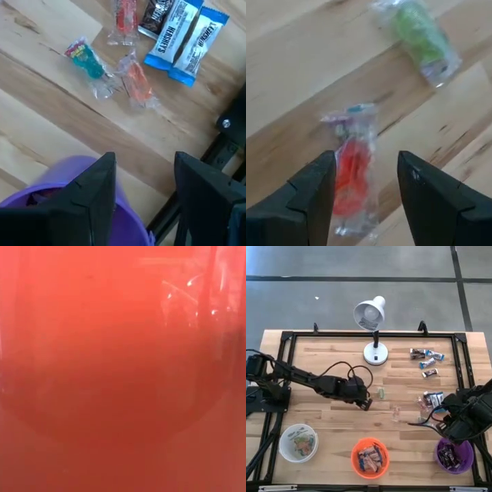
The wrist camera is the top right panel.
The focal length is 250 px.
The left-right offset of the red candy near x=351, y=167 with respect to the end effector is 7mm left.
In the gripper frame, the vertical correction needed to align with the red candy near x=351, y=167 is 21mm down.
